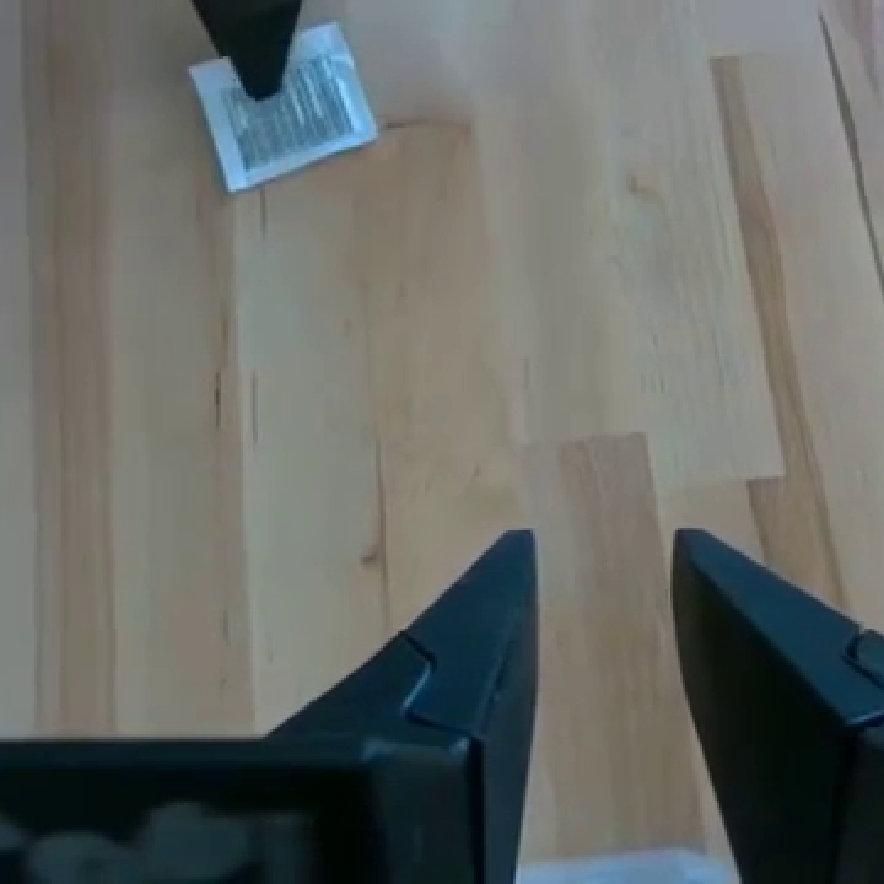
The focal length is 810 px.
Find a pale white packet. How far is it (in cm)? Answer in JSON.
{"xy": [281, 133], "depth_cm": 28.8}
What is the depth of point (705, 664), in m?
0.09
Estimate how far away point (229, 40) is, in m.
0.26
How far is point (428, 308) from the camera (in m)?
0.28
